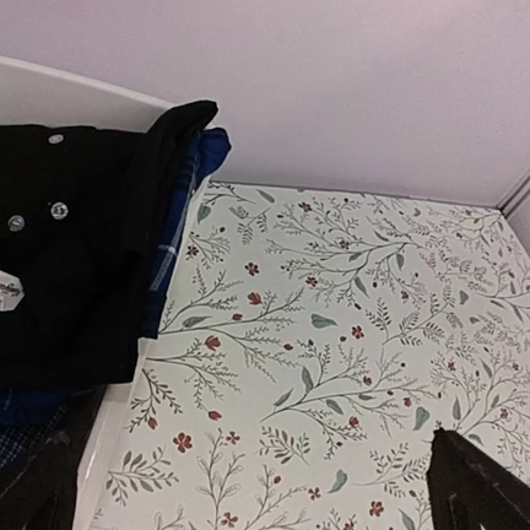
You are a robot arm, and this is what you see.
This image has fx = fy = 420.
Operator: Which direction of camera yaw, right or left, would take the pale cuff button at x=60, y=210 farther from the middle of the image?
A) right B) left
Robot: A
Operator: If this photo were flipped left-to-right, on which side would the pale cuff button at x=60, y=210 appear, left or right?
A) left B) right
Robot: B
